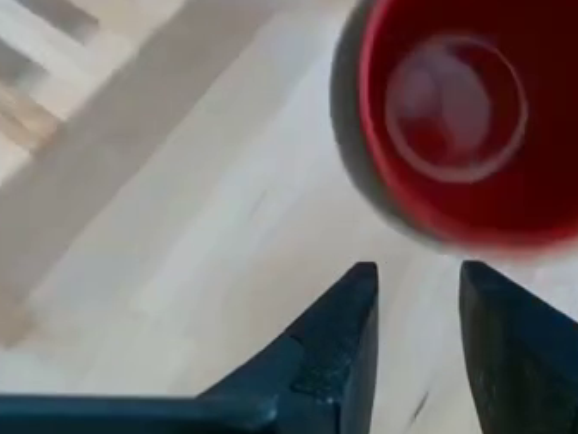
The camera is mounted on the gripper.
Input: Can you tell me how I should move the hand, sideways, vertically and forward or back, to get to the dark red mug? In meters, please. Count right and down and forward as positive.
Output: +0.040, -0.017, +0.095
